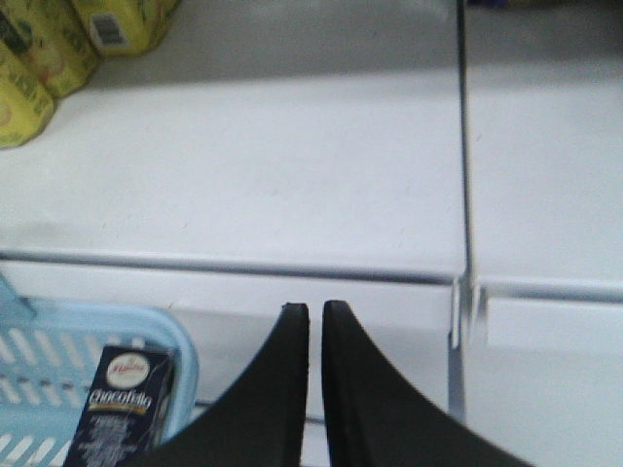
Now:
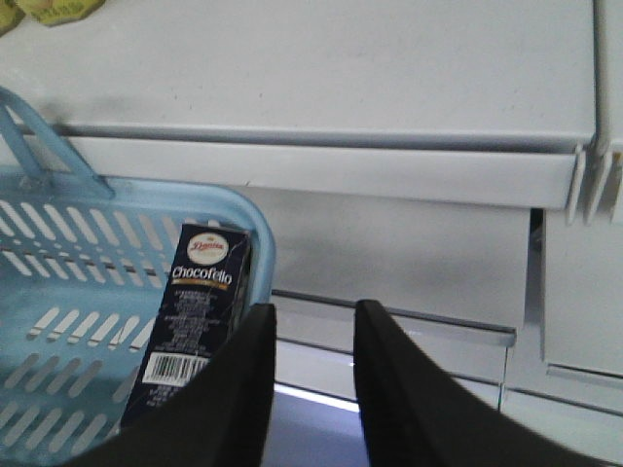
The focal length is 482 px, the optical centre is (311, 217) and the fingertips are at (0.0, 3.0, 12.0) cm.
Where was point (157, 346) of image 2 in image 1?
out of view
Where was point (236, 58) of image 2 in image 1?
[164, 191]
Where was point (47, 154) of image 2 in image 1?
out of view
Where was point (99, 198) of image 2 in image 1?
[20, 319]
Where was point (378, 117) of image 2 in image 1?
[289, 249]
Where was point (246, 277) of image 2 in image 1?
[167, 397]
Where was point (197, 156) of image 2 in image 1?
[122, 280]
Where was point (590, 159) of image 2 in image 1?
[463, 291]
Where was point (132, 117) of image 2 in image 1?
[60, 243]
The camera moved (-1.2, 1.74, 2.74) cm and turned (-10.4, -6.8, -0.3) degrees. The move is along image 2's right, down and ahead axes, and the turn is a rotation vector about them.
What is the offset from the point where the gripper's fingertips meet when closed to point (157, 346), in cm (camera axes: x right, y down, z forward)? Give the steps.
Match in image 1: out of view, so can't triangulate
Estimated depth ≈ 24.6 cm
Right of the camera = (x - centre x) · depth / focal length = (157 - 311) · 24.6 / 482 = -7.9 cm
Down from the camera = (y - centre y) · depth / focal length = (346 - 217) · 24.6 / 482 = 6.6 cm
From the fingertips = (right, down, depth) - fingertips = (-7.9, 6.6, 24.6) - (0.0, 3.0, 12.0) = (-7.9, 3.6, 12.6) cm
Would closing now pinch that exact spot? no
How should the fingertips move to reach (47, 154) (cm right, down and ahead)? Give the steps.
Match in image 1: out of view, so can't triangulate
Estimated depth ≈ 29.4 cm
Right of the camera = (x - centre x) · depth / focal length = (47 - 311) · 29.4 / 482 = -16.1 cm
Down from the camera = (y - centre y) · depth / focal length = (154 - 217) · 29.4 / 482 = -3.8 cm
From the fingertips = (right, down, depth) - fingertips = (-16.1, -3.8, 29.4) - (0.0, 3.0, 12.0) = (-16.1, -6.8, 17.4) cm
Would closing now pinch that exact spot? no
